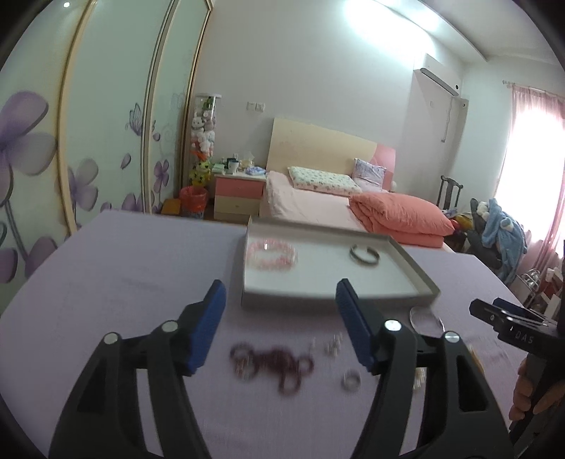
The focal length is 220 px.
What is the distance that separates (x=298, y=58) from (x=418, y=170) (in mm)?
2059

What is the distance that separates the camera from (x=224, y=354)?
193 mm

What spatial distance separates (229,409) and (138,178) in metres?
1.470

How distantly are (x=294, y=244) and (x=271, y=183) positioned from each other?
5.023 ft

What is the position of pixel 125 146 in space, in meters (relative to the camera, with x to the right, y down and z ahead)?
(-0.888, -0.480, 0.929)

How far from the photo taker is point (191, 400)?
0.136 metres

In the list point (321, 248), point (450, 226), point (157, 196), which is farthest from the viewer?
point (157, 196)

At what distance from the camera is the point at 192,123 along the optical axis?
67.50 inches

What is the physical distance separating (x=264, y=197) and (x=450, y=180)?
90.18 inches

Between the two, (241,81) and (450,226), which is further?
(241,81)

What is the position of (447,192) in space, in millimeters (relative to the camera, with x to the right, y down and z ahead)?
(2092, -477, 2123)

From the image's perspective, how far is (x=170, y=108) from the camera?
138.9cm

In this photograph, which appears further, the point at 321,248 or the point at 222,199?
the point at 222,199

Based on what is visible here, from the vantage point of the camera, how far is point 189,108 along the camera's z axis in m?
1.768

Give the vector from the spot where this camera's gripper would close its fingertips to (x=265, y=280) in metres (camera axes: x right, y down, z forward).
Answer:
(-0.023, 0.038, 0.181)

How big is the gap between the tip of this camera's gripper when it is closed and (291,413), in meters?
0.132

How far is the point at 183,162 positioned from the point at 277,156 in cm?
97.2

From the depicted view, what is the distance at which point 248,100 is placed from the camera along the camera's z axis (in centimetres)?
186.7

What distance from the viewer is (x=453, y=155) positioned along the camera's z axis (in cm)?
230.8

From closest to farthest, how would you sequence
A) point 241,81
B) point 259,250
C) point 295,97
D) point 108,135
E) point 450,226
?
point 259,250, point 108,135, point 450,226, point 241,81, point 295,97

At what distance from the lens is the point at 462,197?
2180mm

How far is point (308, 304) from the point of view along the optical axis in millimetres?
256

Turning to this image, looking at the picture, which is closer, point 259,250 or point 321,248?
point 259,250

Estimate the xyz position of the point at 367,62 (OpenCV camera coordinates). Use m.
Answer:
(0.969, -1.887, 1.746)

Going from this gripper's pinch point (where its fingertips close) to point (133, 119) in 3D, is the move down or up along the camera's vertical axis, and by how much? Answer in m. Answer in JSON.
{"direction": "up", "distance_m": 0.689}

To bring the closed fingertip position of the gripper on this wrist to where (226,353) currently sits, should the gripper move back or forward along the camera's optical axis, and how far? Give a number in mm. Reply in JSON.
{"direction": "forward", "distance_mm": 64}

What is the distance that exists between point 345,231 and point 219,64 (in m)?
2.176
